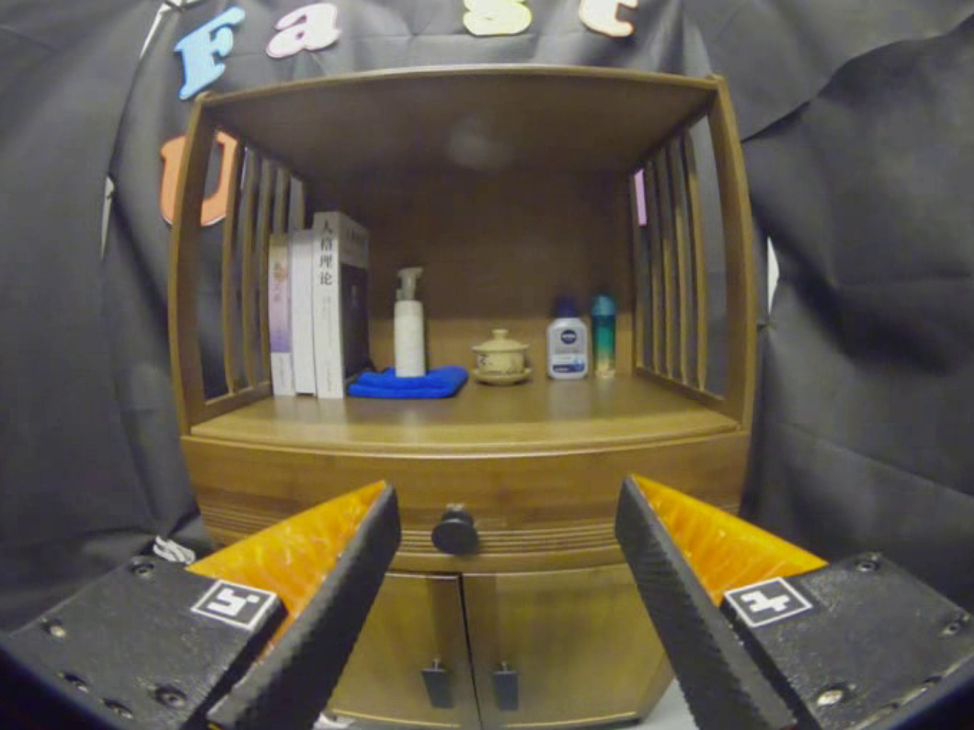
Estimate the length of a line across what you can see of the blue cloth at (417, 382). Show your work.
True size ~ 14.7 cm
Endpoints: (353, 382), (465, 382)
Apparent size = 465 - 353 = 112 px
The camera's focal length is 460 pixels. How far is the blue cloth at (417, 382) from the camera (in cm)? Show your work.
Distance = focal length * true size / apparent size = 460 * 14.7 / 112 = 60.4 cm
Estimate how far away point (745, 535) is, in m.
0.096
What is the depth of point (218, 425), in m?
0.380
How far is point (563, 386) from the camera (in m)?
0.631
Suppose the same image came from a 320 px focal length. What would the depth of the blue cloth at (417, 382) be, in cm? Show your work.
Distance = focal length * true size / apparent size = 320 * 14.7 / 112 = 42.0 cm
